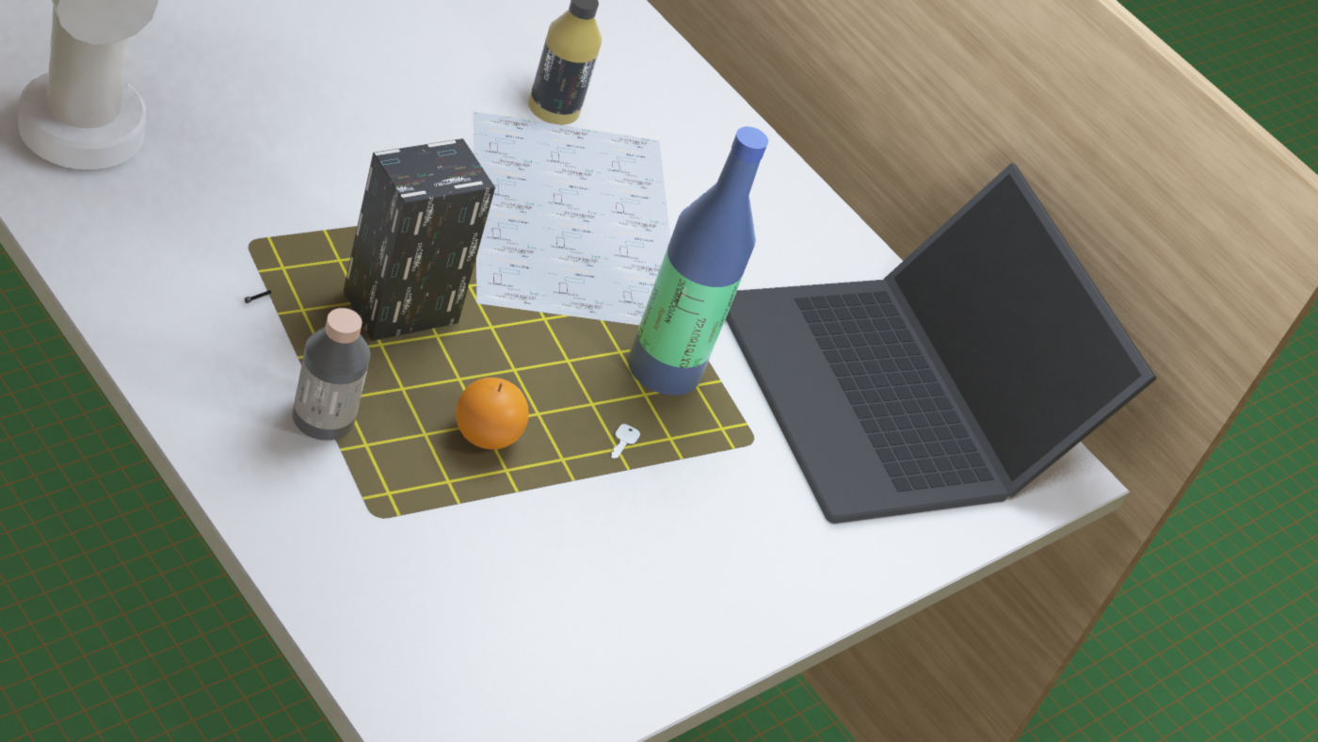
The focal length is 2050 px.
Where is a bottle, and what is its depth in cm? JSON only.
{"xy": [331, 378], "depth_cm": 179.6}
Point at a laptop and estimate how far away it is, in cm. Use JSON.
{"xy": [942, 363], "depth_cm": 211.8}
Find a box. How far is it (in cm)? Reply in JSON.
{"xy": [417, 237], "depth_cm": 187.4}
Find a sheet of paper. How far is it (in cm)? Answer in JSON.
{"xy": [570, 219], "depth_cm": 214.9}
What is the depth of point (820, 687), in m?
2.758
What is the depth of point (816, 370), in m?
2.072
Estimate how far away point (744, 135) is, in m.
1.827
